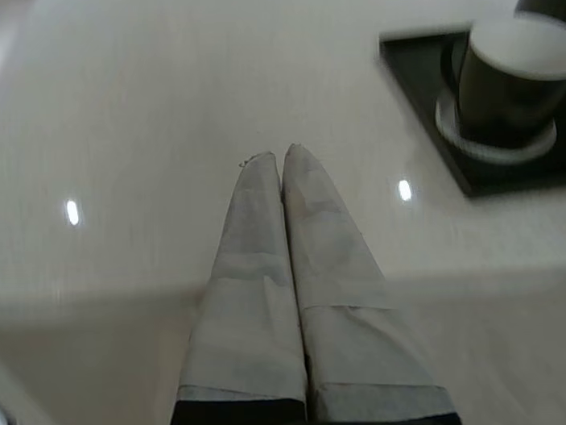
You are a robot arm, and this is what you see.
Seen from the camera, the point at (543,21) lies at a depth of 44.7 centimetres.
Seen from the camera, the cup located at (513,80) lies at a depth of 40.5 centimetres.
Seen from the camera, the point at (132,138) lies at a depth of 48.5 centimetres.
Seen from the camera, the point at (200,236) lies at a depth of 41.1 centimetres.
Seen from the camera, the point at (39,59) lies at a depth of 56.7 centimetres.
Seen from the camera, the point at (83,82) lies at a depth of 54.1 centimetres.
